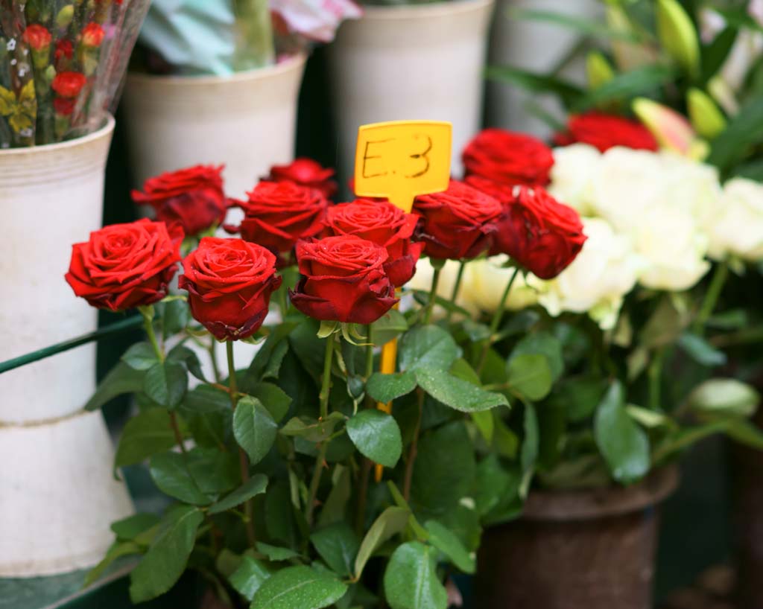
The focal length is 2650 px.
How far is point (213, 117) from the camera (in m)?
2.380
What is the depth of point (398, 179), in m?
2.128
